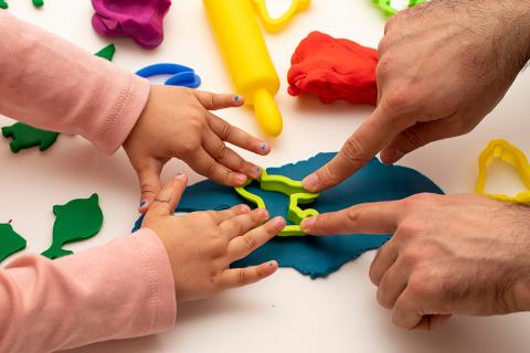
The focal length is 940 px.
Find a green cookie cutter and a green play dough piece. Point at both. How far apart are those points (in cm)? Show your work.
Green cookie cutter: at (287, 190), depth ≈ 78.3 cm
Green play dough piece: at (74, 224), depth ≈ 75.8 cm
Difference in the image plane ≈ 17.5 cm
Depth difference = 78.3 − 75.8 = 2.5 cm
Total distance = √(difference in the image plane² + depth difference²) = √(17.5² + 2.5²) = 17.7 cm
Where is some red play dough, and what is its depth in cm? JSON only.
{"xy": [334, 70], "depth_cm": 82.4}
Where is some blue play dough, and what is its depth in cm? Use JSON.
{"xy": [329, 200], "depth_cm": 78.6}
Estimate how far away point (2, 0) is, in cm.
88.5
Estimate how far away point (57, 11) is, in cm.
88.5
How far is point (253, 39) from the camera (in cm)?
83.4
